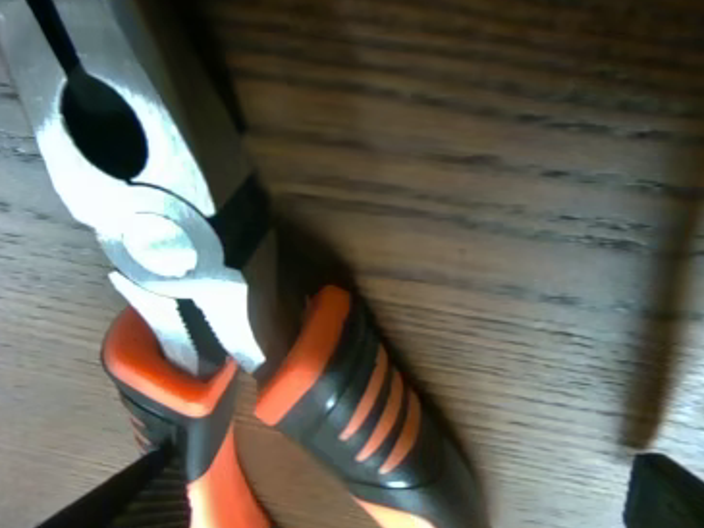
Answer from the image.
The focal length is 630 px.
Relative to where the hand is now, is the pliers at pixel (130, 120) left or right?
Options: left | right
left
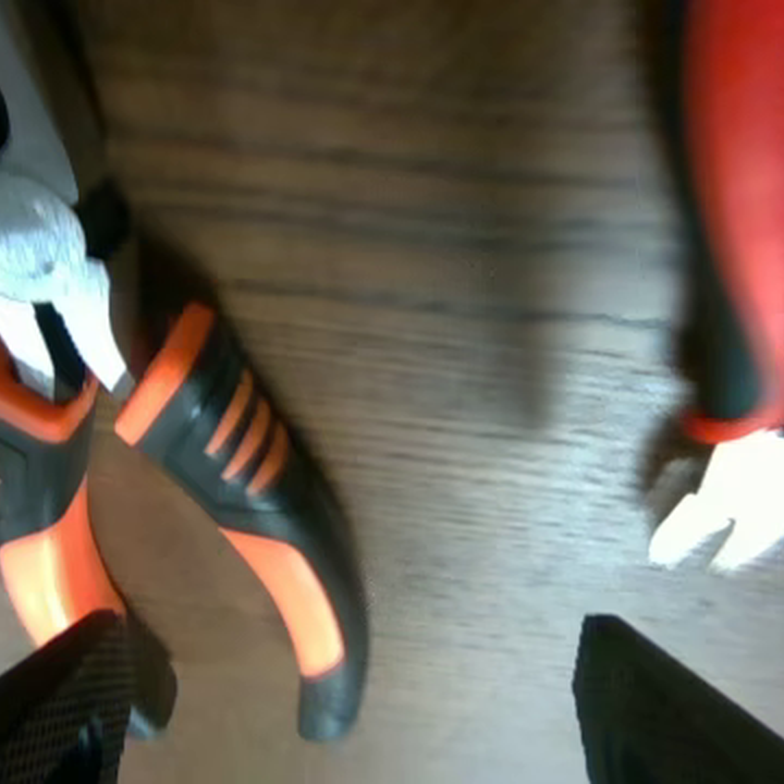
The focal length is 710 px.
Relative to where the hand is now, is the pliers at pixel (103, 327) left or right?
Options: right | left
left
